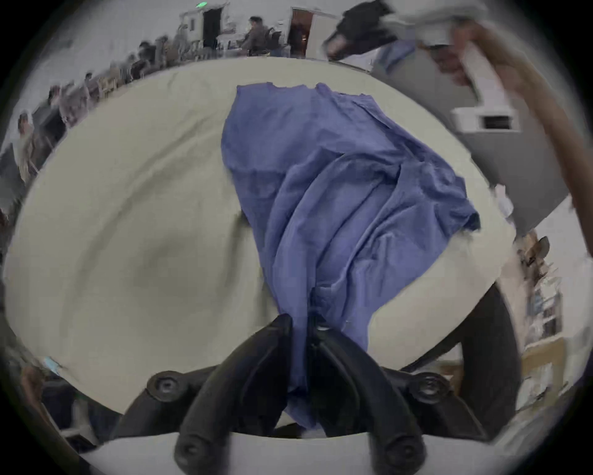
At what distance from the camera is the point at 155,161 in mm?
163

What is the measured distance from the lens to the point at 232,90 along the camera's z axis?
0.283 meters

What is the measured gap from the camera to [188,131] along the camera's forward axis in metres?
0.197

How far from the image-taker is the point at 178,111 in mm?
226

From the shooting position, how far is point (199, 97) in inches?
10.27

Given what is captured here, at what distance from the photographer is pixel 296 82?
0.365 m

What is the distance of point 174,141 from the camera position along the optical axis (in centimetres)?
18.3

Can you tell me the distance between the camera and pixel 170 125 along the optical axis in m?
0.201

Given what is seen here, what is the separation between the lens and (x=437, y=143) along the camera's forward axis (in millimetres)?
382
